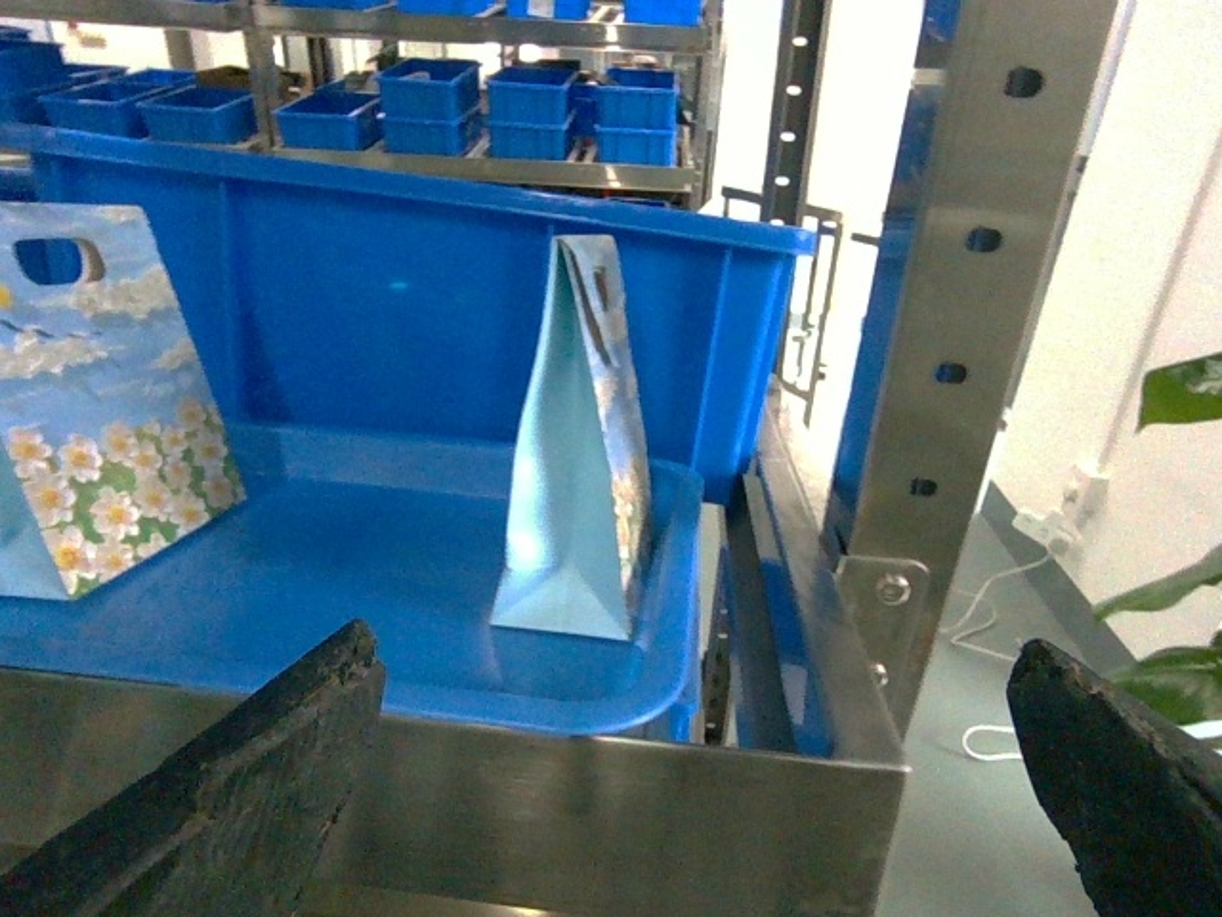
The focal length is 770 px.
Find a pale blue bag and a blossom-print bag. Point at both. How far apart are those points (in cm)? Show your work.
Pale blue bag: at (575, 461), depth ≈ 29.6 cm
Blossom-print bag: at (96, 409), depth ≈ 32.3 cm
Gap in the image plane ≈ 20.7 cm
Depth gap = 32.3 - 29.6 = 2.7 cm
Straight-line distance = √(gap in the image plane² + depth gap²) = √(20.7² + 2.7²) = 20.9 cm
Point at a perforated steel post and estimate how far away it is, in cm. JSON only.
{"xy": [955, 287], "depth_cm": 27.2}
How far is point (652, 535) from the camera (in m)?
0.390
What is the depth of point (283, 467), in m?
0.453
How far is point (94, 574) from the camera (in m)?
0.311
